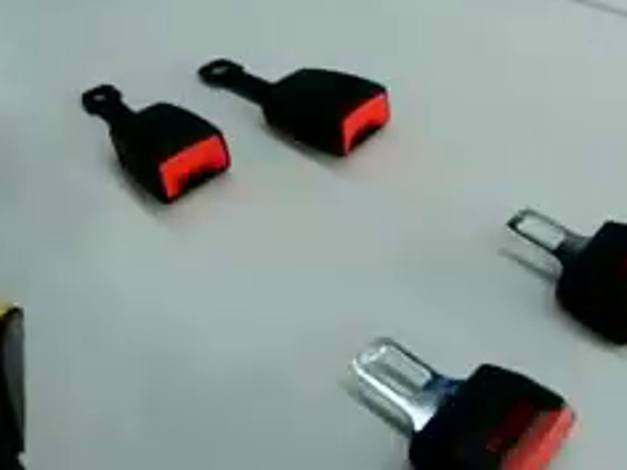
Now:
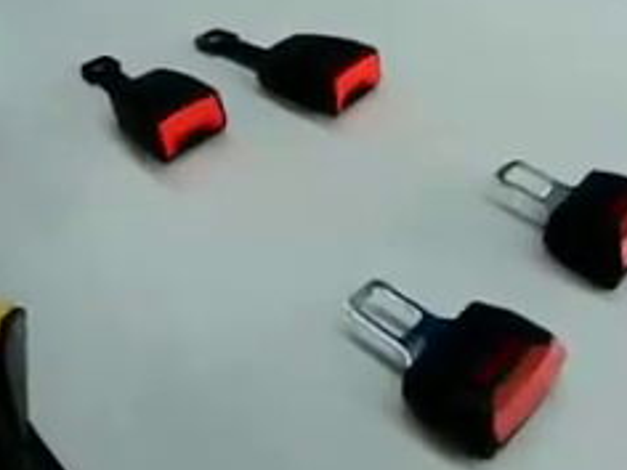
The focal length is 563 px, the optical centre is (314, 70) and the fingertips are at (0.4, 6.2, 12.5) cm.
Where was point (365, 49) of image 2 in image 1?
[373, 87]
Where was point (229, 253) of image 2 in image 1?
[233, 301]
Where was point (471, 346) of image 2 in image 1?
[481, 410]
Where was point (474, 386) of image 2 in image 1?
[483, 452]
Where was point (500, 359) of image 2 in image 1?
[510, 424]
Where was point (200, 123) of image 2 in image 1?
[203, 164]
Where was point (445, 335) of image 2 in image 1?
[454, 398]
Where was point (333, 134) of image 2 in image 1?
[340, 175]
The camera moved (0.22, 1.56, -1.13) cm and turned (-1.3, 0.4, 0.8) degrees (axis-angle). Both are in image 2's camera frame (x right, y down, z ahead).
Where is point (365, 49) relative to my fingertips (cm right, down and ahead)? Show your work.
Same point in image 1: (373, 87)
Lens distortion: small
With the camera's turn undone = (373, 87) rotated by (1.3, -0.4, -0.8) degrees = (369, 73)
Parallax in y = 73 - 49 = 24 px
Pixels from centre = 73 - 70 = 3 px
Depth = (focal length · move down - pixels from centre · move ahead) / parallax = (563 · 1.56 - 3 · (-1.13)) / 24 = (878.28 - (-3.39)) / 24 = 881.67 / 24 = 36.7 cm
Right of the camera = (x - centre x) · depth / focal length = (365 - 314) · 36.7 / 563 = 3.3 cm
Down from the camera = (y - centre y) · depth / focal length = (49 - 70) · 36.7 / 563 = -1.4 cm
Offset = (right, down, depth) - fingertips = (3.3, -1.4, 36.7) - (0.4, 6.2, 12.5) = (2.9, -7.6, 24.2) cm
Would closing now pinch that exact spot? no
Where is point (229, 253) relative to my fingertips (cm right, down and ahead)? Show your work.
Same point in image 1: (233, 301)
Lens distortion: too large to triangulate
Estimated depth ≈ 25.9 cm
Right of the camera ≈ -4.1 cm
Down from the camera ≈ 8.8 cm
Offset = (right, down, depth) - fingertips = (-4.1, 8.8, 25.9) - (0.4, 6.2, 12.5) = (-4.5, 2.6, 13.4) cm
Would closing now pinch that exact spot? no
